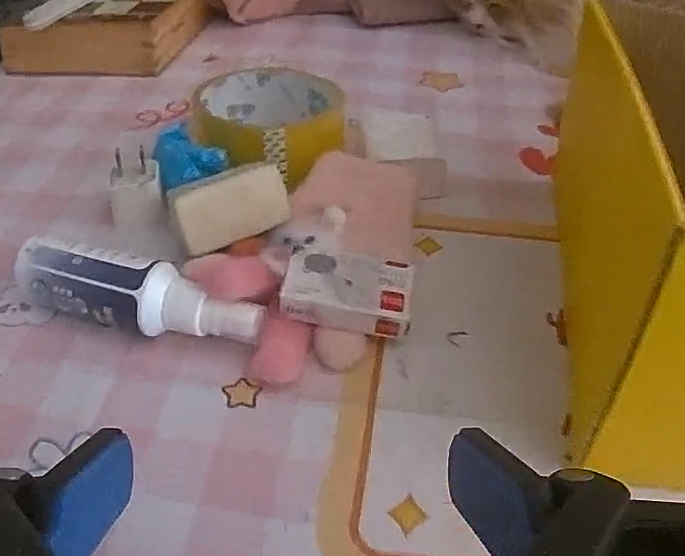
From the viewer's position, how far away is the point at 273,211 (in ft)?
1.056

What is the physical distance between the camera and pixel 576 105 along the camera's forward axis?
1.096 feet

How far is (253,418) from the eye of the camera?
0.870 ft

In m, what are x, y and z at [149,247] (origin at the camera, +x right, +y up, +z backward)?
(-0.098, 0.016, -0.346)

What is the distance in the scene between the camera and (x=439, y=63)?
531 mm

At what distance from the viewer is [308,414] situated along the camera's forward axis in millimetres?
268

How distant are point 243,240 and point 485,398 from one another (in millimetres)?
130

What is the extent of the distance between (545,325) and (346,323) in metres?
0.094

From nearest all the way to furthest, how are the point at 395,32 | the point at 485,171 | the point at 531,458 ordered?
the point at 531,458
the point at 485,171
the point at 395,32

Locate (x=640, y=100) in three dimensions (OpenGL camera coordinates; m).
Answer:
(0.108, 0.063, -0.229)

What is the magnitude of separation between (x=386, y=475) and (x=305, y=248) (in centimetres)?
11.8

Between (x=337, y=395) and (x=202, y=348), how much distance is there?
62mm

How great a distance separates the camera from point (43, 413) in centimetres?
26.1

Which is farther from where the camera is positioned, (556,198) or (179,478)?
(556,198)

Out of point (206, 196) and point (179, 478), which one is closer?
point (179, 478)

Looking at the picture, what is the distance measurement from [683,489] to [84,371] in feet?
0.819

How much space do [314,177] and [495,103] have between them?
0.190 metres

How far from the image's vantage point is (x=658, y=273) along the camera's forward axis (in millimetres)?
185

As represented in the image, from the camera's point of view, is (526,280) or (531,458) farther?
(526,280)

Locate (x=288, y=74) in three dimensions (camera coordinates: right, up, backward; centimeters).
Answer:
(-3.2, 12.5, -41.5)

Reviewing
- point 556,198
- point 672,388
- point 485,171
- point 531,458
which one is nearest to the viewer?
point 672,388

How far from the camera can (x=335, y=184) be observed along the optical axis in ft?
1.148

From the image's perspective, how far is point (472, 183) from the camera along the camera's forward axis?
15.65 inches
